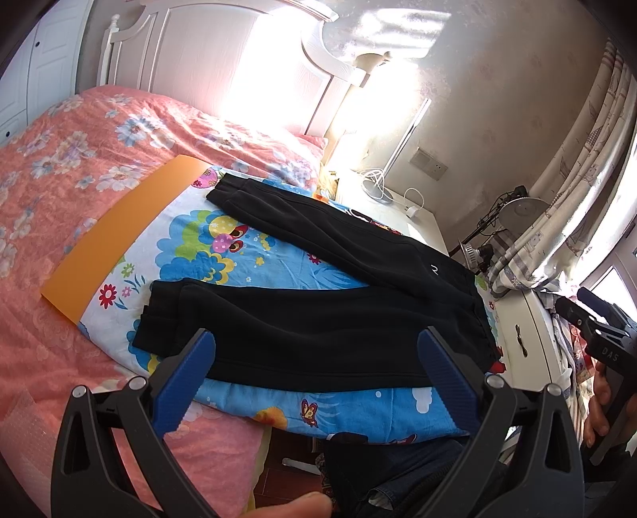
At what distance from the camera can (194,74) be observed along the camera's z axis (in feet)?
2.298

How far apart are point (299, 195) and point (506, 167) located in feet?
3.230

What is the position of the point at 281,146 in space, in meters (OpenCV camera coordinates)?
(-0.121, -0.406, 0.764)

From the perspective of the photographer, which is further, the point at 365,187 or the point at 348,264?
the point at 365,187

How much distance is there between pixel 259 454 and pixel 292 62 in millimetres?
1102

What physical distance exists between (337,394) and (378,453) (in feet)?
0.502

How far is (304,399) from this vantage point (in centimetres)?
33.2

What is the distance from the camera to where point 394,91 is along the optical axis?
2.442 ft

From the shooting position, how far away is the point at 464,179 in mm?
939

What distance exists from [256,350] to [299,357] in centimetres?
6.8

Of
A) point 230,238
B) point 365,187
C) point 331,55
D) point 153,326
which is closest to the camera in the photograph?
point 153,326

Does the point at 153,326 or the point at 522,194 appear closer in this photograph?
the point at 153,326

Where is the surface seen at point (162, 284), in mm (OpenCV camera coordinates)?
(-247, 30, 337)

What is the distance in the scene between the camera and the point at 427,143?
0.874 metres

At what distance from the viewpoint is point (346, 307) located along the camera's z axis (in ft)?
1.524

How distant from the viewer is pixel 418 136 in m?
0.865

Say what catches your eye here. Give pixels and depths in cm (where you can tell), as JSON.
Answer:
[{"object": "pink floral bedspread", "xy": [60, 159]}, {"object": "orange board", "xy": [120, 235], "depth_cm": 36.3}, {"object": "colourful cartoon sheet", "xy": [222, 254], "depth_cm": 45.0}]

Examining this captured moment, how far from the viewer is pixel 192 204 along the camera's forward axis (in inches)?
19.57
